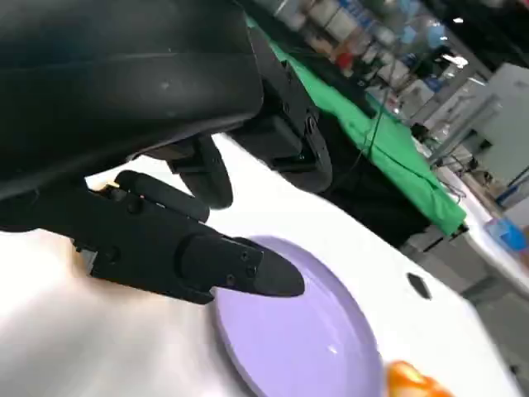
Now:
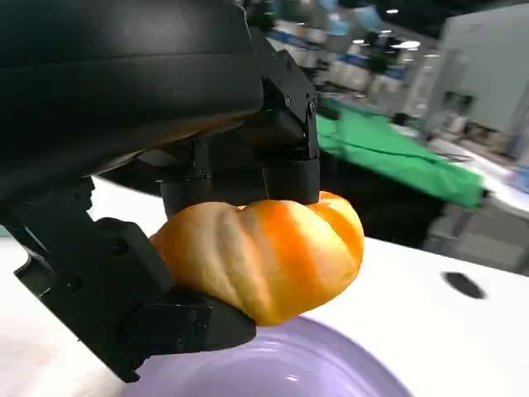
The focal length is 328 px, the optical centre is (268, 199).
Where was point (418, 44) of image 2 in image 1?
[467, 63]
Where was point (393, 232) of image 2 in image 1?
[380, 230]
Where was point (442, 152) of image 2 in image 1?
[445, 181]
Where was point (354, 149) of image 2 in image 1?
[378, 152]
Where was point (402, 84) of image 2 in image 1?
[434, 96]
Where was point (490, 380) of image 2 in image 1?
[412, 345]
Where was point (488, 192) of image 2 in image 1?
[466, 228]
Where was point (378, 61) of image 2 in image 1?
[424, 67]
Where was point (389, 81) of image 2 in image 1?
[424, 88]
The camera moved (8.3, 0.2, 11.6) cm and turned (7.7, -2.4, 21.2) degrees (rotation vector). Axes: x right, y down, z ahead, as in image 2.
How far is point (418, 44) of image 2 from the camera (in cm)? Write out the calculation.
Same point in image 1: (467, 63)
Lens distortion: small
With the camera's turn undone = (467, 63) rotated by (-7.7, 2.4, -21.2) degrees = (420, 47)
Parallax in y = 47 - 44 = 3 px, too small to triangulate
Estimated depth ≈ 480.2 cm
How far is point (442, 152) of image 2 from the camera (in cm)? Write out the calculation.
Same point in image 1: (445, 181)
Lens distortion: small
With the camera's turn undone = (445, 181) rotated by (-7.7, 2.4, -21.2) degrees = (450, 158)
Parallax in x = 450 - 442 = 8 px, too small to triangulate
Estimated depth ≈ 116.8 cm
